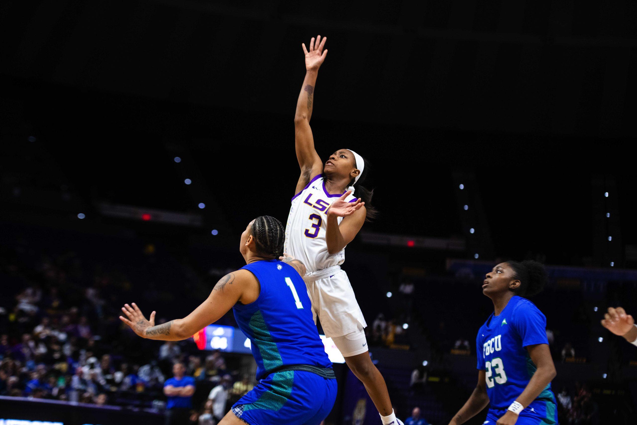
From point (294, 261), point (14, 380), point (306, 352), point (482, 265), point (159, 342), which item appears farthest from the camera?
point (482, 265)

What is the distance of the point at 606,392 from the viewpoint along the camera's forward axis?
13.2 m

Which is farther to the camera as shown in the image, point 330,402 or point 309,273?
point 309,273

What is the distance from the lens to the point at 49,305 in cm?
1789

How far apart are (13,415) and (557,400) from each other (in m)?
9.28

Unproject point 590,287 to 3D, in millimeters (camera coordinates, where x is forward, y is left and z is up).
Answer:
(17766, -8562, -2355)

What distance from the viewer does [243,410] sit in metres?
2.97

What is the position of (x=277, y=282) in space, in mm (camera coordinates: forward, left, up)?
(3154, 227, -393)

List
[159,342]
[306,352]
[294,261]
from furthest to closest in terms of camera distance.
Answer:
[159,342], [294,261], [306,352]

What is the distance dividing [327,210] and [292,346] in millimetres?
1382

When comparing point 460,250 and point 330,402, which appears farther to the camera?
point 460,250

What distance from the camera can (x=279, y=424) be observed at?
9.73 feet

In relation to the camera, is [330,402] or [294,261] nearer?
[330,402]

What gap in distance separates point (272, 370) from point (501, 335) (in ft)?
5.95

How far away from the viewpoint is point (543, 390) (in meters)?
3.72

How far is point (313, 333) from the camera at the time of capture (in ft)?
10.5

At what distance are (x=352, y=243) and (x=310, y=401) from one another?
67.3ft

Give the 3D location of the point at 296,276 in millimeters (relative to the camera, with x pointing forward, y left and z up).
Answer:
(3322, 128, -377)

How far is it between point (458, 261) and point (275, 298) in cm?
1837

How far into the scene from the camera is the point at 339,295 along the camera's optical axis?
13.6ft

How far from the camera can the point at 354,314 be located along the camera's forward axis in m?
4.16

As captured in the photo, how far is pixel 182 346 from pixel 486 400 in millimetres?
12557

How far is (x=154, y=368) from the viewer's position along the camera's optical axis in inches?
533
